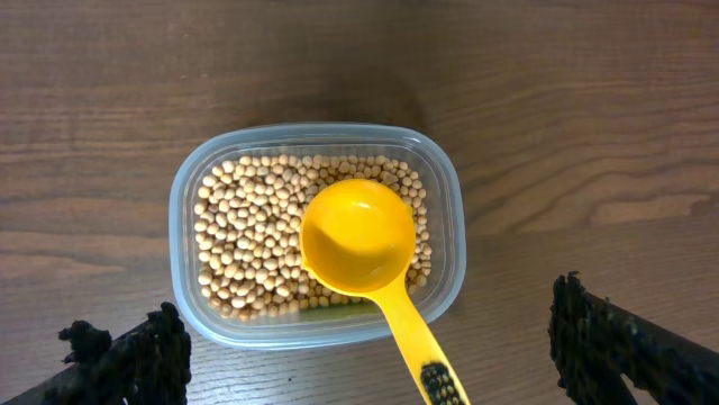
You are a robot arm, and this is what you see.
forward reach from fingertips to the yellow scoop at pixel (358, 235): 11.2 cm
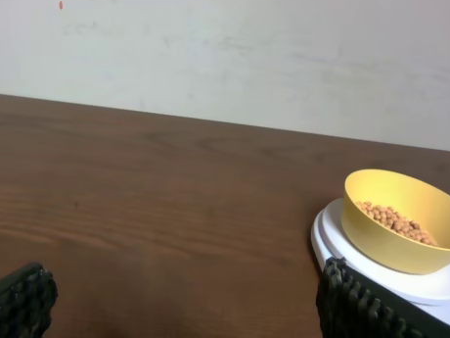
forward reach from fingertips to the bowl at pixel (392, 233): 14.2 cm
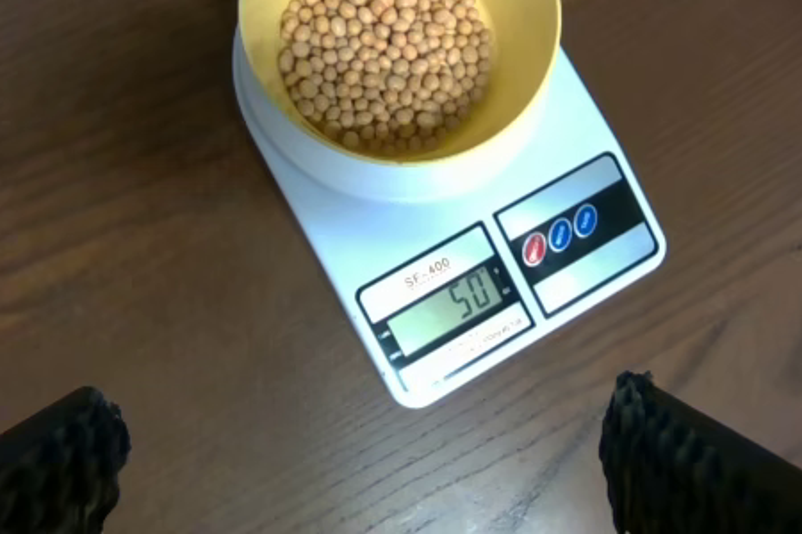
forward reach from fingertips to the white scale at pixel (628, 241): 17.1 cm
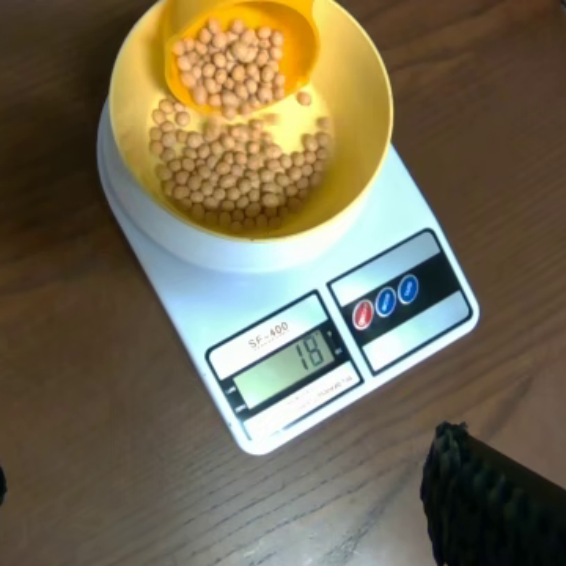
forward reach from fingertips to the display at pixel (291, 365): 14.7 cm
